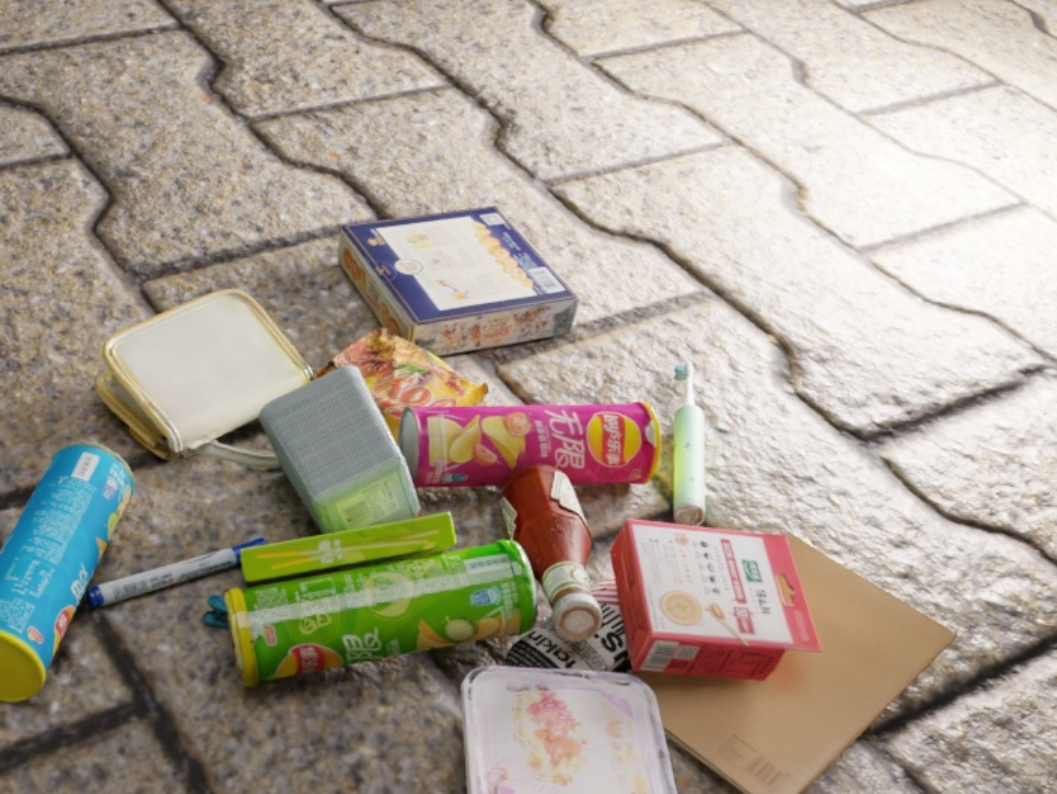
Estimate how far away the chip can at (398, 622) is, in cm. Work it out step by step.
Edge pixels: (232, 638), (535, 581)
True size across the view: about 22.1 cm
Size in the image = sqrt((535 - 232)^2 + (638 - 581)^2) = 308 px
Focal length: about 1380 px
Distance = focal length * true size / size in the image = 1380 * 22.1 / 308 = 99.0 cm
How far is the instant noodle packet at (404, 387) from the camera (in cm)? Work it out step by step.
Edge pixels: (358, 338), (476, 405)
True size across the view: about 12.0 cm
Size in the image = sqrt((476 - 358)^2 + (405 - 338)^2) = 136 px
Distance = focal length * true size / size in the image = 1380 * 12.0 / 136 = 121.8 cm
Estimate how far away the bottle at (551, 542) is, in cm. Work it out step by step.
Edge pixels: (526, 467), (588, 638)
True size across the view: about 13.8 cm
Size in the image = sqrt((588 - 526)^2 + (638 - 467)^2) = 182 px
Distance = focal length * true size / size in the image = 1380 * 13.8 / 182 = 104.6 cm
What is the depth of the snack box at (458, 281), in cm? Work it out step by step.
Edge pixels: (342, 228), (572, 325)
True size across the view: about 24.6 cm
Size in the image = sqrt((572 - 342)^2 + (325 - 228)^2) = 250 px
Distance = focal length * true size / size in the image = 1380 * 24.6 / 250 = 135.8 cm
